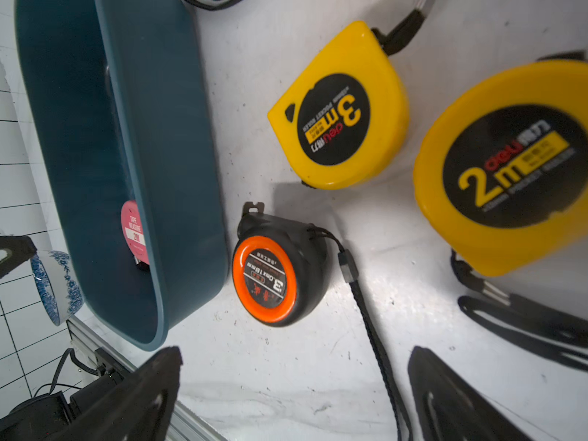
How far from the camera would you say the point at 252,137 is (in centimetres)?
16.5

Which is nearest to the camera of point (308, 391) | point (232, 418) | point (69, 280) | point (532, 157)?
point (532, 157)

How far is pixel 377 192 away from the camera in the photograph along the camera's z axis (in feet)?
0.417

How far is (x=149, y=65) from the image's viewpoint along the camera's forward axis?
140mm

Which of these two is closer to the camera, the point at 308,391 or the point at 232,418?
the point at 308,391

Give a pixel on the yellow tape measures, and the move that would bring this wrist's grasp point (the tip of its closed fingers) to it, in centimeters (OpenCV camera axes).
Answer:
[337,111], offset (1.8, -9.4, 0.9)

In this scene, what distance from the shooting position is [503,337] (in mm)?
97

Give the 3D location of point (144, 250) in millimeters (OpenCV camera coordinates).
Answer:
(-143, 26, 237)

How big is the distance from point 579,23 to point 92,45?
0.317m

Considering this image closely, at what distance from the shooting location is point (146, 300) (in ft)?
0.766

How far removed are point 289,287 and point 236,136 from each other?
0.349 ft

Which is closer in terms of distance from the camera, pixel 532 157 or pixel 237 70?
pixel 532 157

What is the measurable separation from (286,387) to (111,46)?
23.1cm

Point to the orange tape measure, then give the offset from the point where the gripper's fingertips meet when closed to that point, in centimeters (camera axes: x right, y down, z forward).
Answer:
(272, 279), offset (-1.2, -2.2, 3.5)

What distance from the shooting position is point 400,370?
0.454 feet

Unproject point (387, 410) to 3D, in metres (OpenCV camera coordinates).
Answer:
(0.056, 0.106, 0.148)

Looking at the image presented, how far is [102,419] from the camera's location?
0.201 ft

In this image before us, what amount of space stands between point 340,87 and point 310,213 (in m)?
0.069

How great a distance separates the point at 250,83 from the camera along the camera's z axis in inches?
6.18
